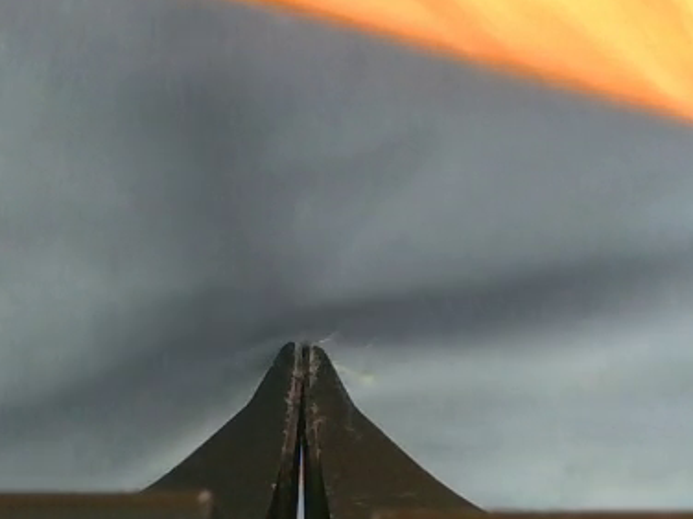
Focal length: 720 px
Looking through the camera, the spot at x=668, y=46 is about 15.4 cm away.
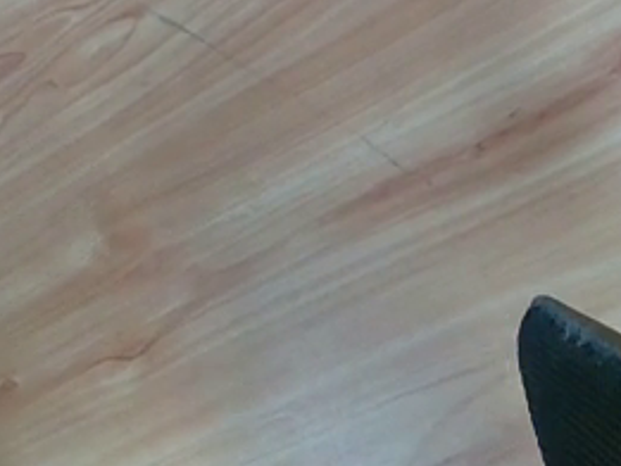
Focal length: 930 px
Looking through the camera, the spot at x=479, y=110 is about 30.9 cm away.
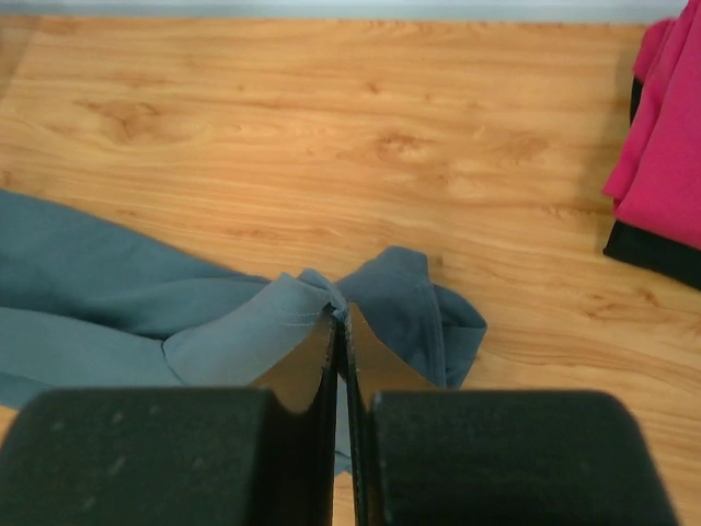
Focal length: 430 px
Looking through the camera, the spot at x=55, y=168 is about 48.8 cm away.
